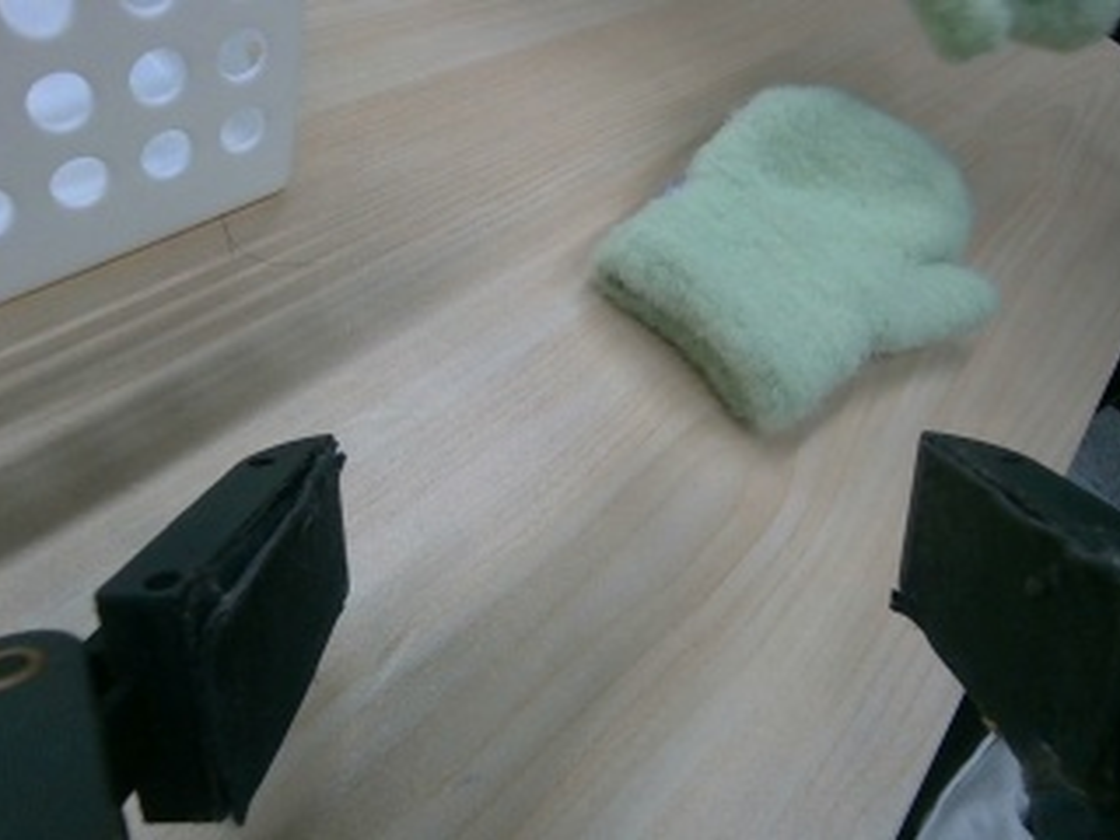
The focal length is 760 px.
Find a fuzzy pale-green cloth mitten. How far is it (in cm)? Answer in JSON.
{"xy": [785, 267], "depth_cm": 17.7}
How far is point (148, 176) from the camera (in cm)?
13.1
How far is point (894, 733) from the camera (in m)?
0.139
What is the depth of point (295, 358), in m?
0.142
